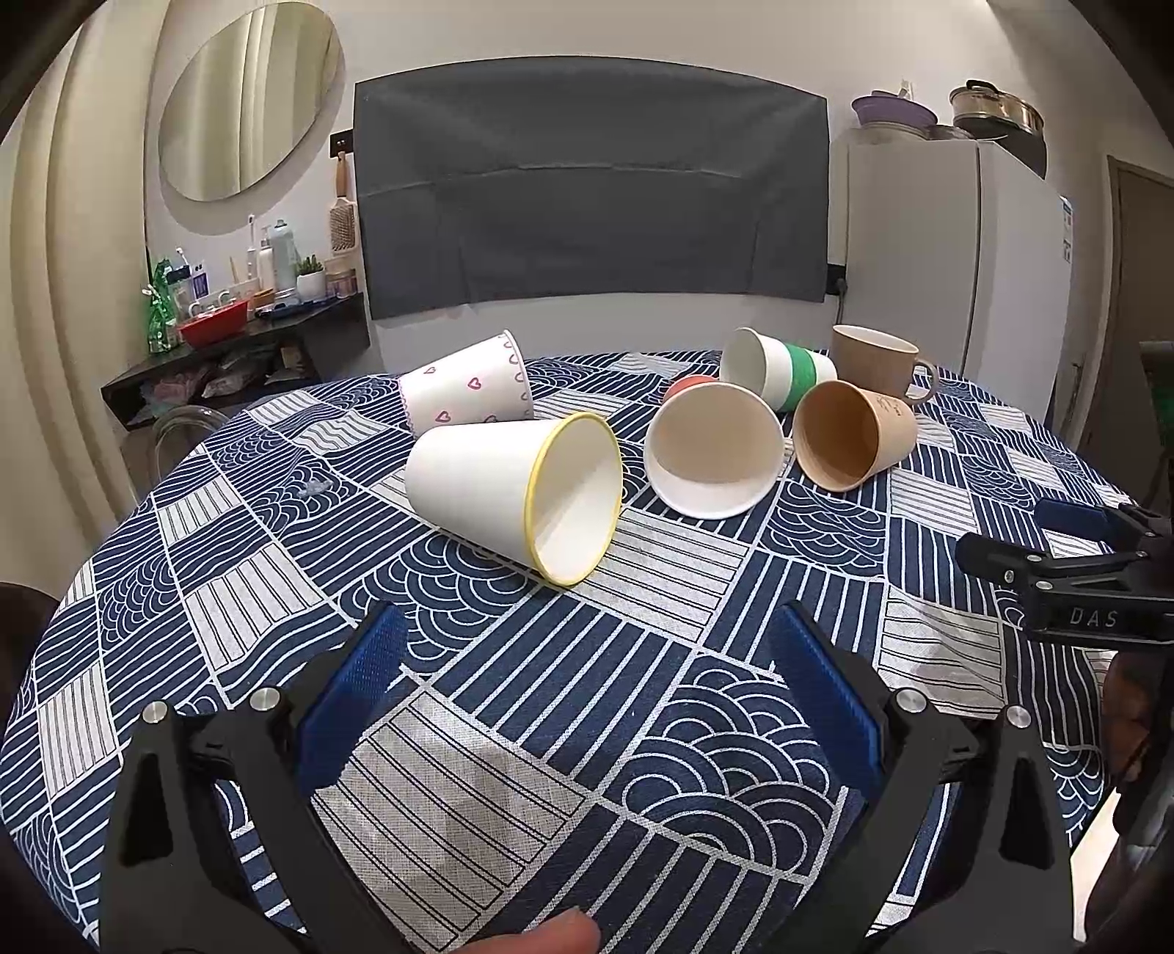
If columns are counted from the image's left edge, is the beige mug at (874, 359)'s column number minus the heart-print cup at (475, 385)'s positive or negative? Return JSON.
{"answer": "positive"}
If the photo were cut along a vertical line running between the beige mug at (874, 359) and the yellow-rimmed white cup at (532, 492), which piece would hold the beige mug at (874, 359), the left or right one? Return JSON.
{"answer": "right"}
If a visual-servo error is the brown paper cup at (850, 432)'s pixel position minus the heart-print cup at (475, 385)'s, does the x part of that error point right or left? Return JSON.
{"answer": "right"}
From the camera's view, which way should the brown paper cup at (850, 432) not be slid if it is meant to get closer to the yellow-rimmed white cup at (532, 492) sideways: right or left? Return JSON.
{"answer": "right"}
